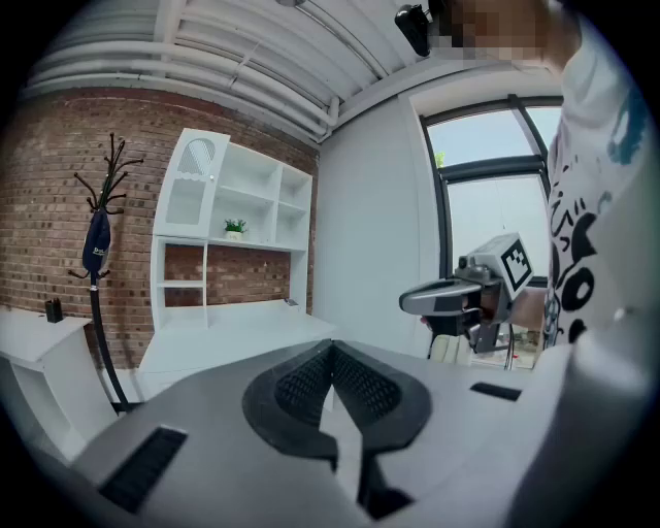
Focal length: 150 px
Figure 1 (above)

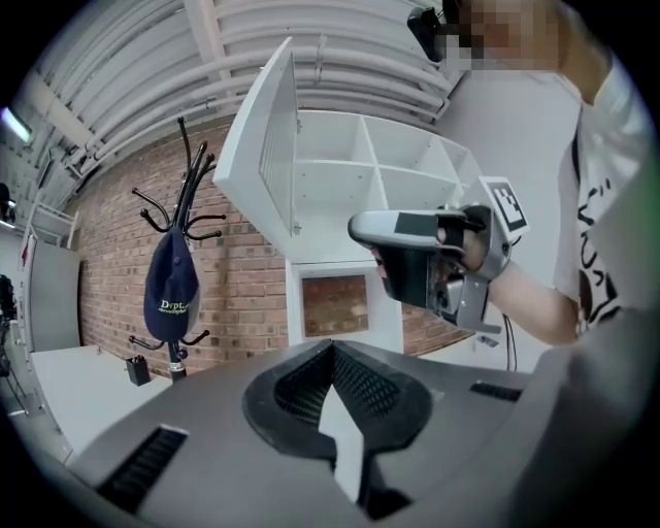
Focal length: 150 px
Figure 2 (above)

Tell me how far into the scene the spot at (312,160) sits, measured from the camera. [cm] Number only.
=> 44.0
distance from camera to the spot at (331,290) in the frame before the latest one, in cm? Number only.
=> 147.7
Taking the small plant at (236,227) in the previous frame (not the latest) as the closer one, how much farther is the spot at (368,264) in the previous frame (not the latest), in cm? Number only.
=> 23.4
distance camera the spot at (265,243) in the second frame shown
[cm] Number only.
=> 69.5
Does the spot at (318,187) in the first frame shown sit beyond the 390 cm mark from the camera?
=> nope
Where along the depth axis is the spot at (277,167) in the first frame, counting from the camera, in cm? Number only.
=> 106.3
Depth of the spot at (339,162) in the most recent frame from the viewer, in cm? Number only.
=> 45.3
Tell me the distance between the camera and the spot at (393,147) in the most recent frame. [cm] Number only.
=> 69.6
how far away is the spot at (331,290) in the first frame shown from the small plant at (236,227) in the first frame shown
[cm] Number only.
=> 97.5
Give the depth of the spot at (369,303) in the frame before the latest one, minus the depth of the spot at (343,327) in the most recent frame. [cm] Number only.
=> 51.4
